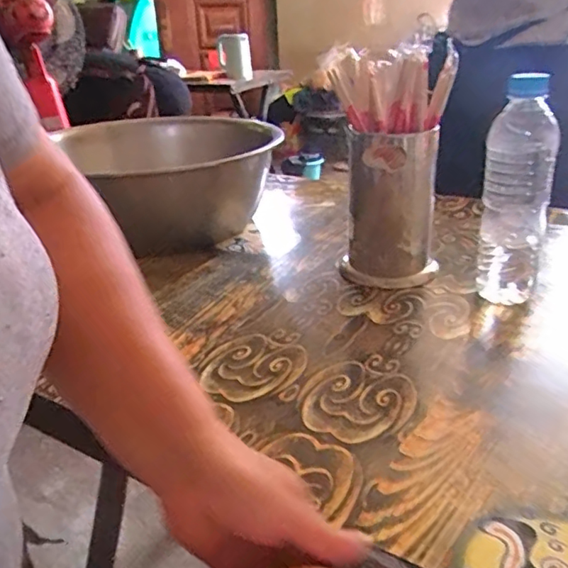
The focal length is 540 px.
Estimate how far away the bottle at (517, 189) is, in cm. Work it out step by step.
Edges: (528, 73), (508, 305)
Real size ≈ 23.5 cm
Apparent size = √((528 − 508)² + (305 − 73)²) = 233 px
Distance from the camera = focal length × real size / apparent size = 540 × 23.5 / 233 = 54.5 cm
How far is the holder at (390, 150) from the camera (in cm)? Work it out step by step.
Edges: (391, 47), (409, 288)
Real size ≈ 27.6 cm
Apparent size = √((409 − 391)² + (288 − 47)²) = 242 px
Distance from the camera = focal length × real size / apparent size = 540 × 27.6 / 242 = 61.6 cm
